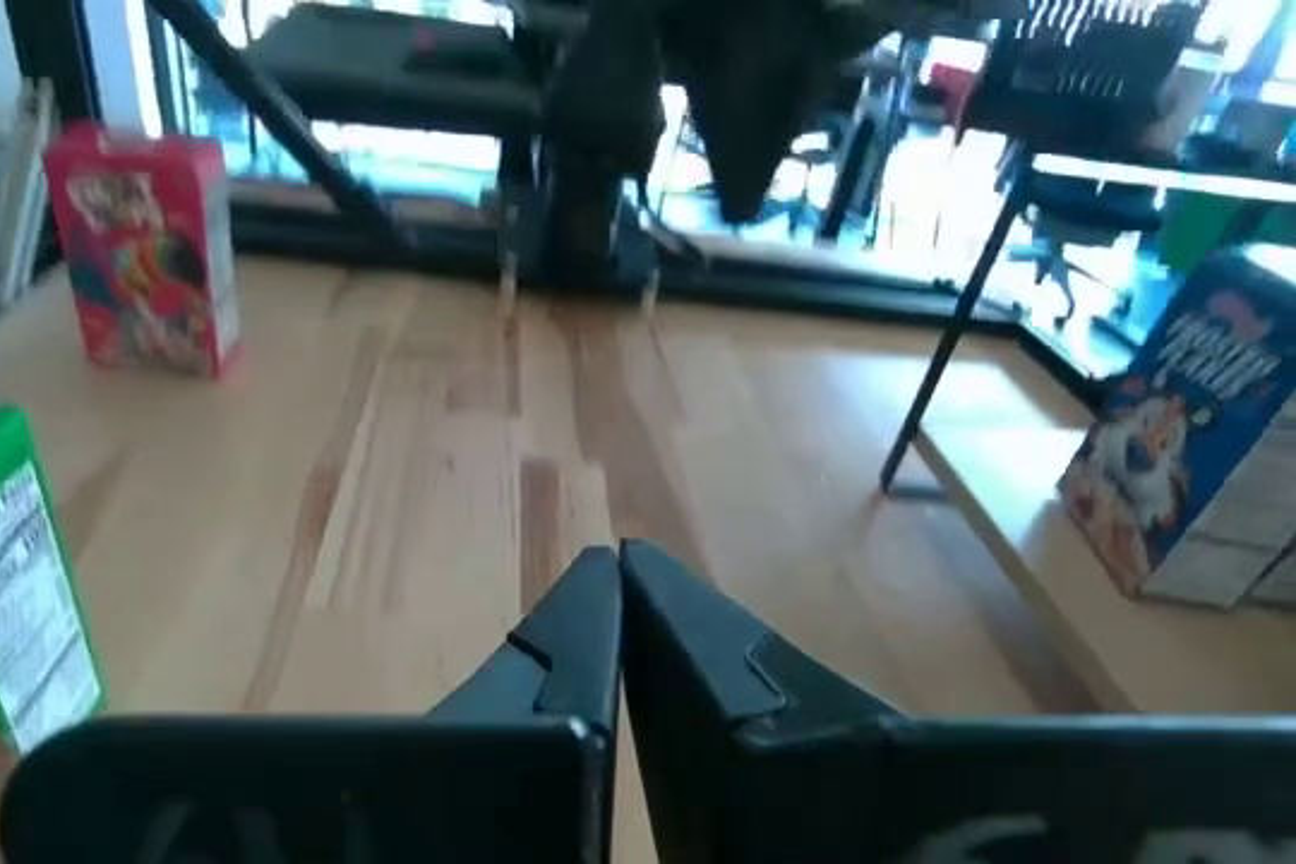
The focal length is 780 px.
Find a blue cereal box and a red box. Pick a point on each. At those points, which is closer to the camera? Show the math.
Blue cereal box: pixel (1182, 483), depth ≈ 29.0 cm
Red box: pixel (135, 188), depth ≈ 37.8 cm
Comparison: 29.0 < 37.8
Answer: blue cereal box
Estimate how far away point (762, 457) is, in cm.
44.5
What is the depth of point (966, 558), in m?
0.390
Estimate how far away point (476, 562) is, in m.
0.344
